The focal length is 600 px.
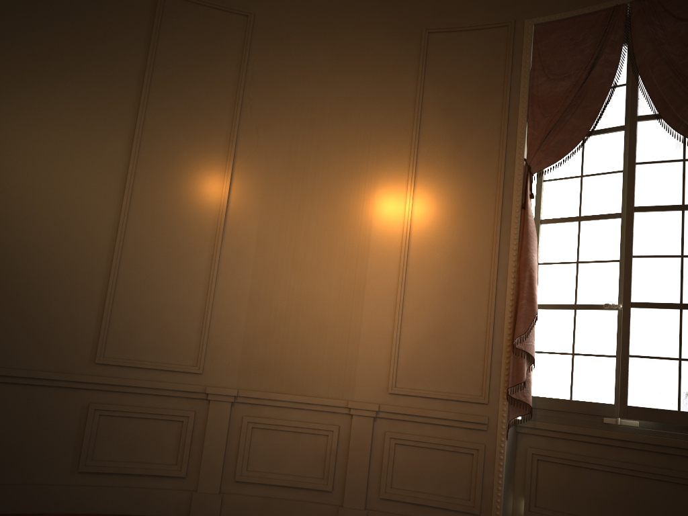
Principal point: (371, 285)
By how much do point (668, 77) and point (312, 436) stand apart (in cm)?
333

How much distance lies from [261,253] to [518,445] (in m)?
2.29

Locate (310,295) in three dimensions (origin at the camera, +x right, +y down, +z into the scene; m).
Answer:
(-0.45, 0.07, 4.38)

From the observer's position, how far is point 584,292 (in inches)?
159

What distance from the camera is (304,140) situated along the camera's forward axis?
4.57m

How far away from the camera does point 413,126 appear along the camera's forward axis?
4519 mm

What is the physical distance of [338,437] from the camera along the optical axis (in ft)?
13.8

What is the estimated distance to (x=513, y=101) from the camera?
4312 millimetres

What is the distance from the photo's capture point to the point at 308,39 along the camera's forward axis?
4.69 metres

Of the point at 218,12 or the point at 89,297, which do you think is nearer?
the point at 89,297

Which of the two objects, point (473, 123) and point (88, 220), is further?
point (473, 123)

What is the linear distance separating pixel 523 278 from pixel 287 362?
1.76 meters

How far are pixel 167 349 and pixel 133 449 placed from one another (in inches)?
28.0

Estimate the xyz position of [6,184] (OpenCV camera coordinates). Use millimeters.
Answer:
(-2372, -657, 3870)

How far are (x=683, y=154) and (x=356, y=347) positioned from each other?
8.18ft

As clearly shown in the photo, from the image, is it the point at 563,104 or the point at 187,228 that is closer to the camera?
the point at 563,104

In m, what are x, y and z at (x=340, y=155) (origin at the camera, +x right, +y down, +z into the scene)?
(-0.23, -0.99, 4.55)

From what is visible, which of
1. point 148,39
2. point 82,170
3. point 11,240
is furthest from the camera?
point 148,39

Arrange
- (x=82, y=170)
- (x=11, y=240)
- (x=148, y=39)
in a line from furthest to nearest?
(x=148, y=39) → (x=82, y=170) → (x=11, y=240)

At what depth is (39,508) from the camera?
3787mm

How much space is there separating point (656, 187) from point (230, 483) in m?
3.46

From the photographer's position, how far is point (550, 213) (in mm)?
4289

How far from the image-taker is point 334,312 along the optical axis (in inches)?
171
